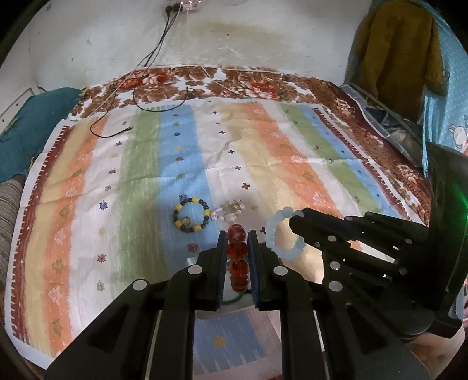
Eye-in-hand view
will need to grip the small round charm at 184,224, how wide is it
(1) 0.07 m
(2) 0.32 m
(3) 0.04 m
(4) 0.15 m
Answer: (1)
Where along the depth axis is the small round charm at 184,224, counting from the camera?
(1) 0.33 m
(2) 0.19 m
Answer: (1)
